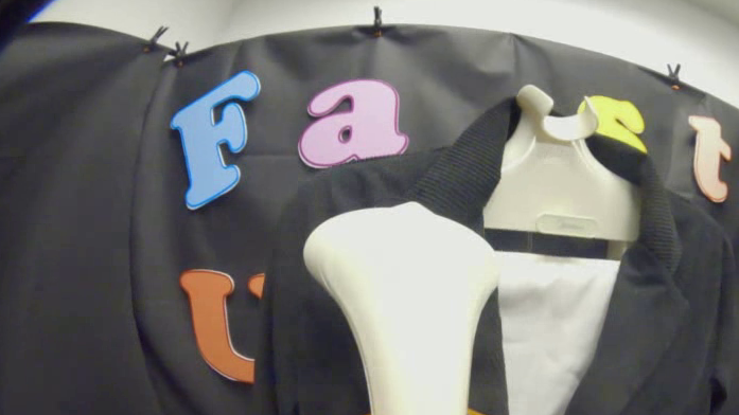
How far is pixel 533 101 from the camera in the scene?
0.220 m

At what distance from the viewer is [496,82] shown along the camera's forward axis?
67.3 cm

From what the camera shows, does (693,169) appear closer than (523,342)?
No

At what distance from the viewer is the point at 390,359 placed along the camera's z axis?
109mm

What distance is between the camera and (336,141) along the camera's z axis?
69.2cm

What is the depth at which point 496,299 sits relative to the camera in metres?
0.188

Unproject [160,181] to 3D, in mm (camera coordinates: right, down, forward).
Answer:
(-513, -105, 721)

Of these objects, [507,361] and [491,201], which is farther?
[491,201]

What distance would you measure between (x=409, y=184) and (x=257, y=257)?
0.529 meters

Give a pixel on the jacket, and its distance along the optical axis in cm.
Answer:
(650,338), 15.1 cm

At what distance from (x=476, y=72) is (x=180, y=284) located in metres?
0.846

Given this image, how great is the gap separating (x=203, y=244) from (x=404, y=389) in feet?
2.308

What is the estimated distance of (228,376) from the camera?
2.076 feet

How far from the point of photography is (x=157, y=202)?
708 mm

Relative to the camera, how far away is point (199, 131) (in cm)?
72.6

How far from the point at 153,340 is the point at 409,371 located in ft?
2.626

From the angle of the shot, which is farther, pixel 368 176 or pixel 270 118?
pixel 270 118

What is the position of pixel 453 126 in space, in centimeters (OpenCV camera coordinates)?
(16.2, -19.6, 67.0)
